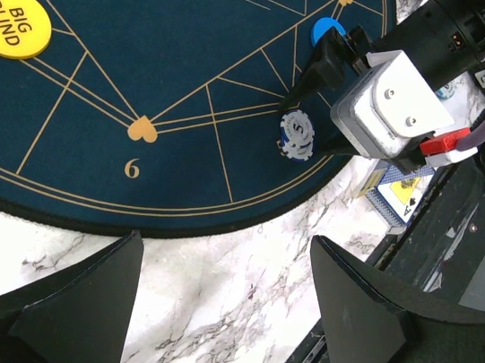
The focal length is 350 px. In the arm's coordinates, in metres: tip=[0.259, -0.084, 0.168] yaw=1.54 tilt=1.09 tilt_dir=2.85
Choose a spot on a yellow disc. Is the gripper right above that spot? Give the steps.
Yellow disc: at (8, 21)
Going straight down, the gripper lands at: (150, 248)
Gap right in the image ~ -0.110 m
Gap up in the image ~ 0.160 m
Image right, in the arm's axes = (cos(yaw), sin(yaw)) = (cos(1.54), sin(1.54)) = (0.031, 1.000)
Image up, in the arm's axes = (-sin(yaw), cos(yaw)) = (-1.000, 0.031)
Move = gap right * image right + gap up * image up = -0.110 * (0.031, 1.000) + 0.160 * (-1.000, 0.031) = (-0.163, -0.105) m
Target = tip + move = (0.259, -0.084) + (-0.163, -0.105) = (0.096, -0.189) m
Length of the move = sqrt((-0.163)**2 + (-0.105)**2) = 0.194 m
Lined up (within 0.02 m)? 0.194 >= 0.02, so no
